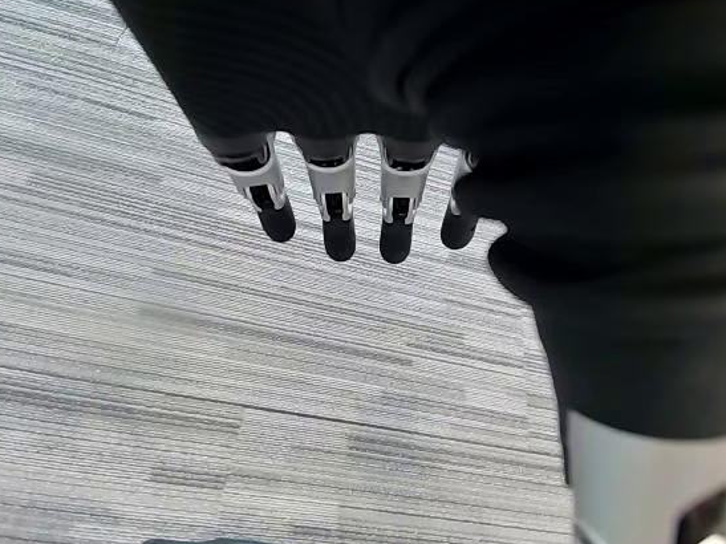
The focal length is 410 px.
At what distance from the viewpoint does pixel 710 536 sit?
60 mm

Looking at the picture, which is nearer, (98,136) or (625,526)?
(625,526)

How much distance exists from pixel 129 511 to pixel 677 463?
554 mm

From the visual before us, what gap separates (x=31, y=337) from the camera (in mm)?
503

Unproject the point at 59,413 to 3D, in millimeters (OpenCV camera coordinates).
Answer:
(-348, 163, 477)

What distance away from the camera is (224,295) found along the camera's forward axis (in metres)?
0.573

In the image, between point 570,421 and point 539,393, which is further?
point 539,393

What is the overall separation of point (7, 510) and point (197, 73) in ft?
1.867

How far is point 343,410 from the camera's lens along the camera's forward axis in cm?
53.9

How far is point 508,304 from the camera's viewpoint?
65.4 cm

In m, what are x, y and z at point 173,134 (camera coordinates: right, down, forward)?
(-0.281, -0.202, 0.647)

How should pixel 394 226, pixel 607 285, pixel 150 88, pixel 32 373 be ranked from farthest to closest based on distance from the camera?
pixel 150 88, pixel 32 373, pixel 394 226, pixel 607 285

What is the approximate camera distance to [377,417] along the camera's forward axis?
542 millimetres

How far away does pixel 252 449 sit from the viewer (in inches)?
19.82

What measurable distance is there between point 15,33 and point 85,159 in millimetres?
238

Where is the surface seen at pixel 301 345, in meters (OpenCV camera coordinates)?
(-0.084, 0.102, 0.567)

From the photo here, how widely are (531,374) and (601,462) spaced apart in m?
0.603

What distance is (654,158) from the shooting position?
47mm

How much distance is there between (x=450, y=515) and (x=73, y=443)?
18.09 inches

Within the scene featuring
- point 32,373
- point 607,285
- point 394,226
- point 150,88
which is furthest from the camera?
point 150,88

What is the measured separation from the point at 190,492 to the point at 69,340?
0.772 ft

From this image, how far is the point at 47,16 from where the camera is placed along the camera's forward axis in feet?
2.204

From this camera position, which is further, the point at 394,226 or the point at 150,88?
the point at 150,88
